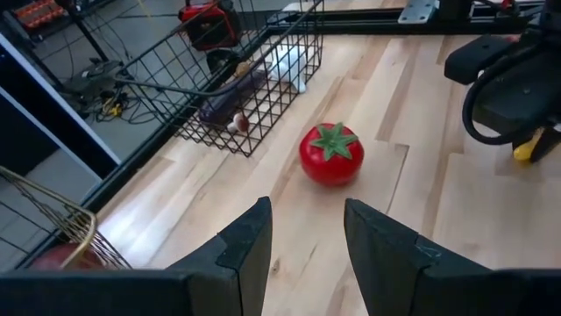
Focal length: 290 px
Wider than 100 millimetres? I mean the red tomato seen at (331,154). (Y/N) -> N
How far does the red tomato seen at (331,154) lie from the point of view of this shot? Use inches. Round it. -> about 11 inches
